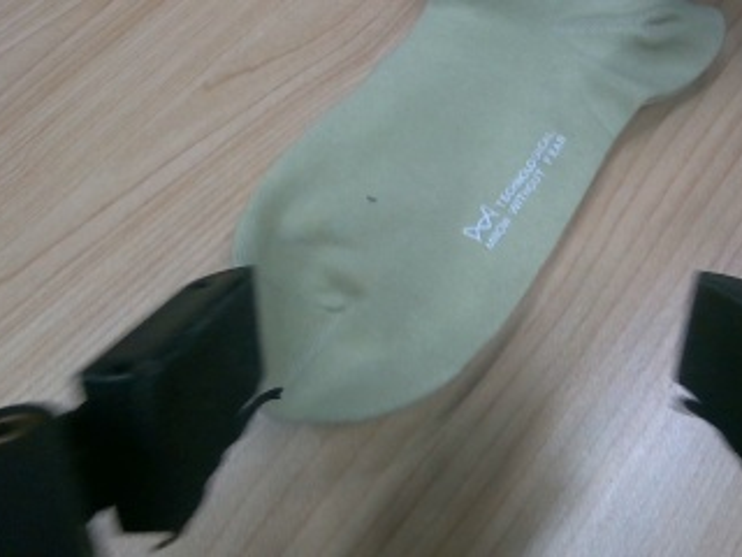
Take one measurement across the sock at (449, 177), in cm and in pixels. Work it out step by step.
Real size ≈ 8.1 cm
Opposite edges: (348, 97), (546, 255)
Size in pixels = √((546 - 348)² + (255 - 97)²) = 253 px
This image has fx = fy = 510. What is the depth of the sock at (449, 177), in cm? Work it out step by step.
Depth = focal length · real size / size in pixels = 510 · 8.1 / 253 = 16.3 cm
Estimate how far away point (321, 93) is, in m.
0.168
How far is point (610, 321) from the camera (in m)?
0.146
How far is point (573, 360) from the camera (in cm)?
14.2
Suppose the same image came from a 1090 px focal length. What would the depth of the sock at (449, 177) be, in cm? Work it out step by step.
Depth = focal length · real size / size in pixels = 1090 · 8.1 / 253 = 34.9 cm
